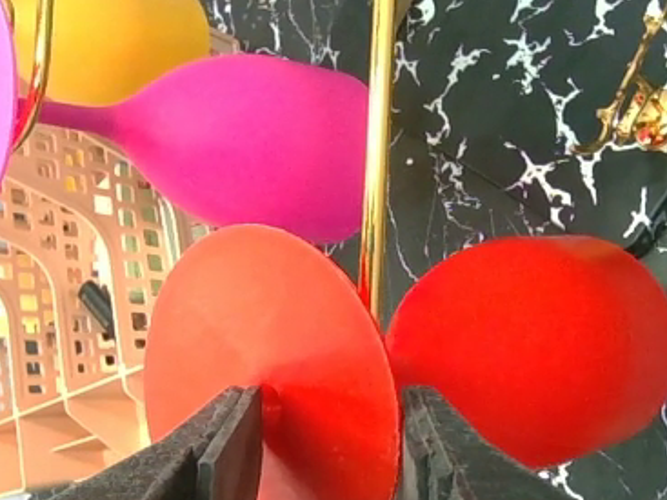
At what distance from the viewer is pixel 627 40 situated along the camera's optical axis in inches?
14.59

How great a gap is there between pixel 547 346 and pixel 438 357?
3.5cm

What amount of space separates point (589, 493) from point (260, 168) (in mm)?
247

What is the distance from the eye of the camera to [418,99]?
0.452 metres

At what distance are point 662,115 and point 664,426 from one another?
0.156 metres

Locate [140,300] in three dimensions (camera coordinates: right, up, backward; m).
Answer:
(-0.145, -0.039, -0.546)

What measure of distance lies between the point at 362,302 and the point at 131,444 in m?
0.502

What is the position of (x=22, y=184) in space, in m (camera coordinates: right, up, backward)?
(-0.211, 0.044, -0.501)

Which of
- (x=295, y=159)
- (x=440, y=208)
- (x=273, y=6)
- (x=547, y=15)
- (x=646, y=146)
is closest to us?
(x=295, y=159)

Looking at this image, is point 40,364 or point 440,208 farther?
point 40,364

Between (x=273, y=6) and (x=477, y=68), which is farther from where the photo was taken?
(x=273, y=6)

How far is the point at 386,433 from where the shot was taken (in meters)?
0.127

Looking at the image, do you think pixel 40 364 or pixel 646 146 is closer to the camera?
pixel 646 146

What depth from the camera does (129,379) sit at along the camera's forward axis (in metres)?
0.506

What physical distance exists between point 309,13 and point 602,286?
1.257ft

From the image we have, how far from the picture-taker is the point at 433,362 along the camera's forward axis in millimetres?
193

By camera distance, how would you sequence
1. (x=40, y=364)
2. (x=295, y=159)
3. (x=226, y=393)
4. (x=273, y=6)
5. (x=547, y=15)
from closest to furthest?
(x=226, y=393) → (x=295, y=159) → (x=547, y=15) → (x=273, y=6) → (x=40, y=364)

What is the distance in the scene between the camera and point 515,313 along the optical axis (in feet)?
0.683

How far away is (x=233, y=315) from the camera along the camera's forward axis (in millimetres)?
150

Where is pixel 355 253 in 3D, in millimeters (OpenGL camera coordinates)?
(15, -3, -493)

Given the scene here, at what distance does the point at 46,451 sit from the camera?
0.603 metres

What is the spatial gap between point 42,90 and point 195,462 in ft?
0.527

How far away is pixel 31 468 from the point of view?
1.942ft
